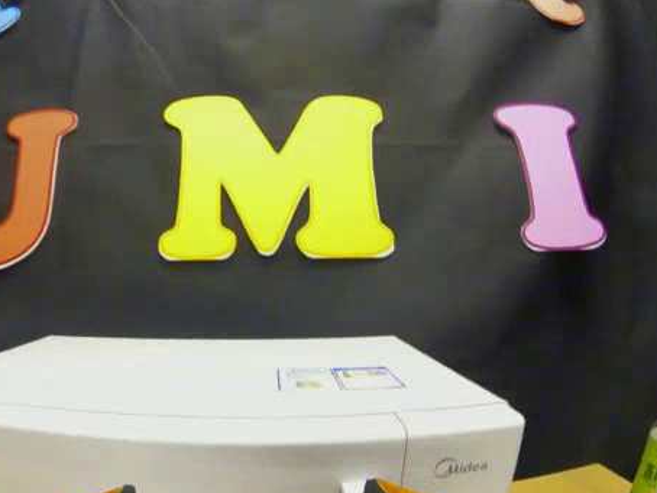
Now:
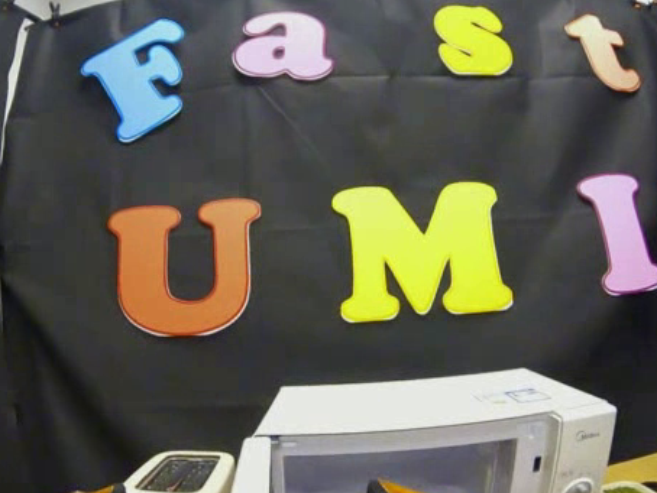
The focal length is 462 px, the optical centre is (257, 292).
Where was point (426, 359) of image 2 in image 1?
[267, 315]
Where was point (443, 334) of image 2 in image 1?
[296, 285]
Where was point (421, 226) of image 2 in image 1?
[276, 144]
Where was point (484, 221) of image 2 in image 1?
[361, 143]
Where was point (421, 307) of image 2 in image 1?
[267, 245]
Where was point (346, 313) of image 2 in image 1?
[166, 247]
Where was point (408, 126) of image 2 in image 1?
[277, 34]
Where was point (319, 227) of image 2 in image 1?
[145, 142]
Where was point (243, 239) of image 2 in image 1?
[52, 155]
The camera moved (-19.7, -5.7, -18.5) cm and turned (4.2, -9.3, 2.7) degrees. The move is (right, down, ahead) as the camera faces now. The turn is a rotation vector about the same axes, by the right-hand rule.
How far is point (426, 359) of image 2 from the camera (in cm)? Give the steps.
Same point in image 1: (267, 315)
Lens distortion: too large to triangulate
Depth by eye ≈ 81.2 cm
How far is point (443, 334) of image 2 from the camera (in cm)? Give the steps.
Same point in image 1: (296, 285)
Lens distortion: too large to triangulate
Depth by eye ≈ 81.1 cm
